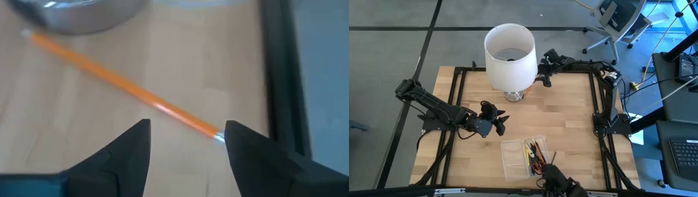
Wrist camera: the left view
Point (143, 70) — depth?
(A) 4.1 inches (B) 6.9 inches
B
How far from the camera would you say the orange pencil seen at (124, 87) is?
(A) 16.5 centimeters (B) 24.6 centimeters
A
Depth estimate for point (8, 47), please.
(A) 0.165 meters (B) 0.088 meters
A
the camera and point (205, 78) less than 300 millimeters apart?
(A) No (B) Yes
B
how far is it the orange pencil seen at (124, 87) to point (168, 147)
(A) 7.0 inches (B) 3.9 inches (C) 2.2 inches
C
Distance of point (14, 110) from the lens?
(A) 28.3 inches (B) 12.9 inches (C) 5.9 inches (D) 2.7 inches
C
